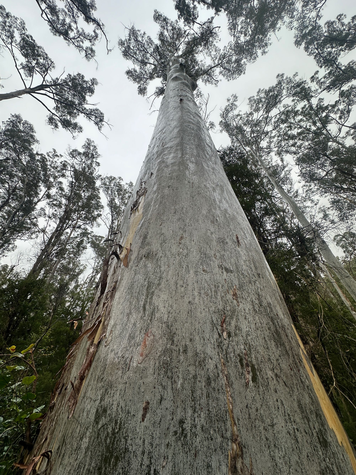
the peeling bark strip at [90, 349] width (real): 0.6 feet
